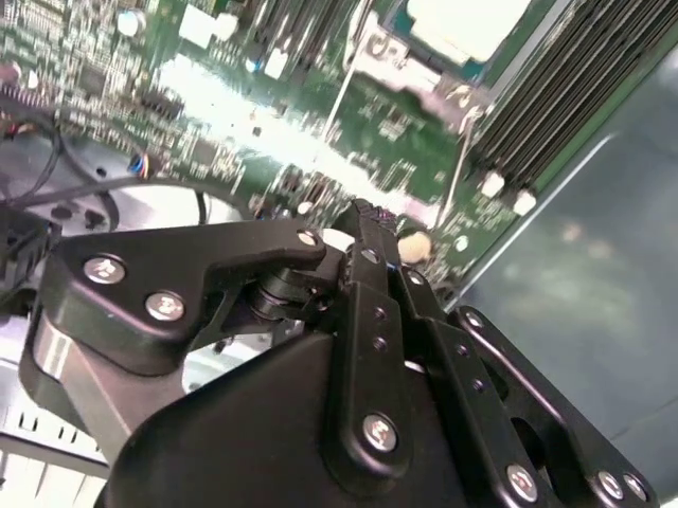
The camera sees the chip at (92, 78) at a depth of 19.4 centimetres.
The chip at (92, 78) measures 1.2 centimetres across.
